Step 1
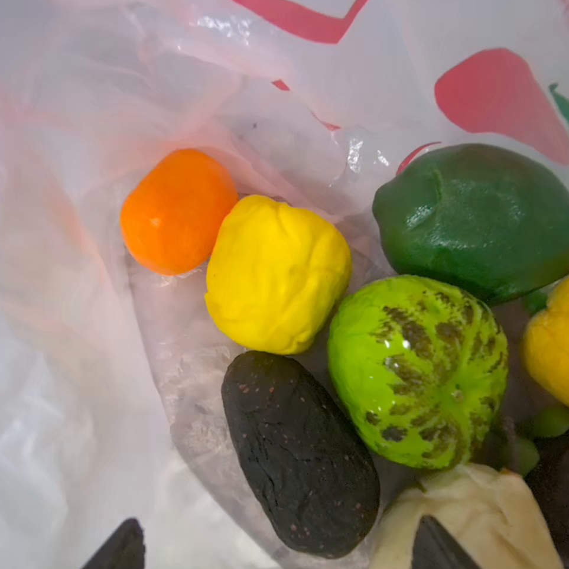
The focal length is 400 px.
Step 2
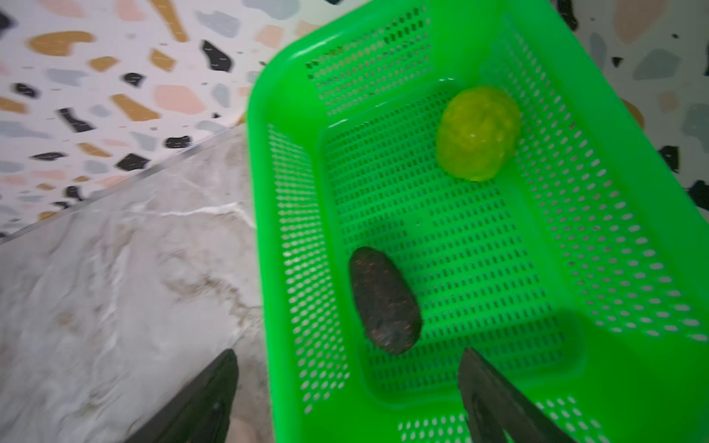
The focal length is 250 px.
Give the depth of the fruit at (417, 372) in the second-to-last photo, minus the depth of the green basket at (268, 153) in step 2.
-0.101m
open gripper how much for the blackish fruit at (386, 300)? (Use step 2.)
0.048m
